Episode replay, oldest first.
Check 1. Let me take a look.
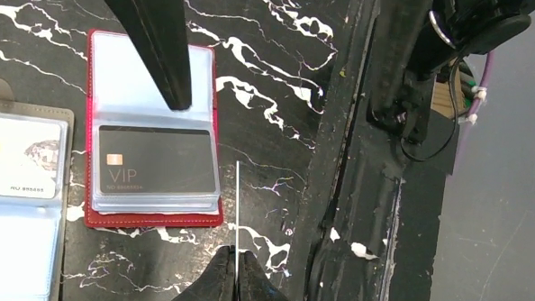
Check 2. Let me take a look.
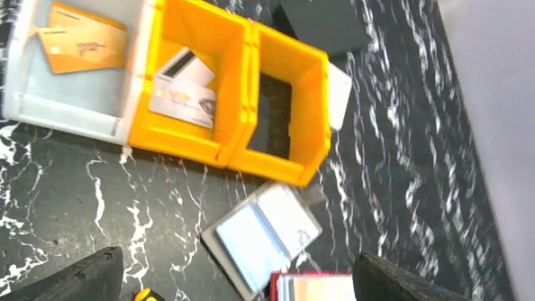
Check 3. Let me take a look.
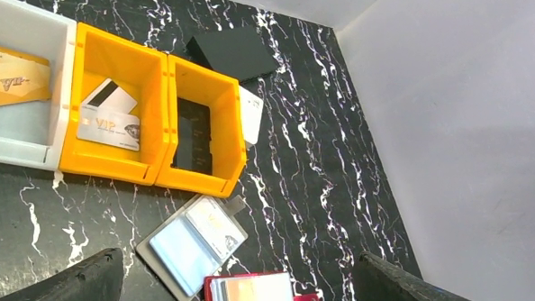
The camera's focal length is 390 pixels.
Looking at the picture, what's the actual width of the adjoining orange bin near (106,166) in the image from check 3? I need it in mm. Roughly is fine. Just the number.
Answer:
117
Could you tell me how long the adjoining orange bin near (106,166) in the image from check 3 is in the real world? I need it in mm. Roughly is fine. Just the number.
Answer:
181
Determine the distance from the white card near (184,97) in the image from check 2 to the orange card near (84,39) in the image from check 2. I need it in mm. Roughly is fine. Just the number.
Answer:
132
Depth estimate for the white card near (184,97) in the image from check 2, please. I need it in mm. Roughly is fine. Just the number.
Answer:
498
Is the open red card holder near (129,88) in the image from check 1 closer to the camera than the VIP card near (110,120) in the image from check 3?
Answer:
Yes
